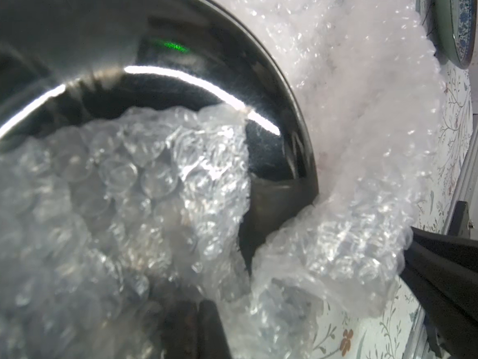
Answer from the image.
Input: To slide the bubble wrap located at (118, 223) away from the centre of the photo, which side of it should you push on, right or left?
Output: right
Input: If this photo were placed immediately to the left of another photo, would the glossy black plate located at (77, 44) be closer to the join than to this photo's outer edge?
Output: no
